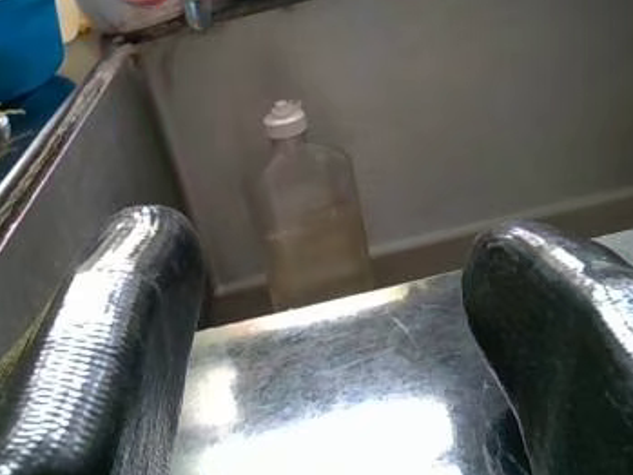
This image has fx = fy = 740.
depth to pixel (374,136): 23.6 in.
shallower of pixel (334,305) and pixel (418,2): Pixel (334,305).
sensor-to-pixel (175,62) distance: 21.7 in.
